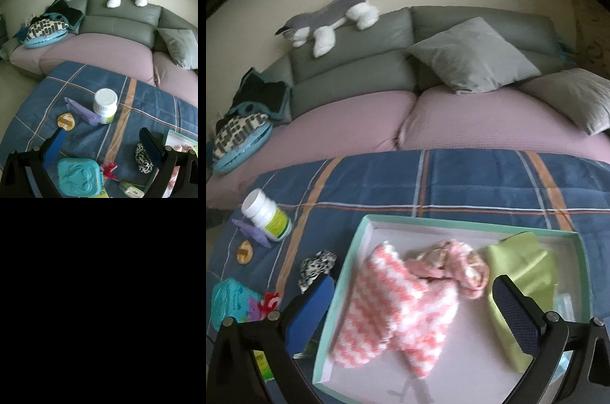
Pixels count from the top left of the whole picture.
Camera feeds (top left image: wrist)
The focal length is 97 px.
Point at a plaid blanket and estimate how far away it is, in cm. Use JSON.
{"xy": [86, 81], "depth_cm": 35.5}
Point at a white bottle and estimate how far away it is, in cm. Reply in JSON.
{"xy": [105, 105], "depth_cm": 19.8}
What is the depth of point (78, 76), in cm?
37.1
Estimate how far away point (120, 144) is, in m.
0.238
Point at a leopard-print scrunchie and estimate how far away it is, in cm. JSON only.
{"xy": [142, 160], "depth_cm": 18.5}
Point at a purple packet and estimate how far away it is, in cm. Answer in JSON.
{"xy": [81, 111], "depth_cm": 23.3}
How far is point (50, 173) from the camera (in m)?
0.175
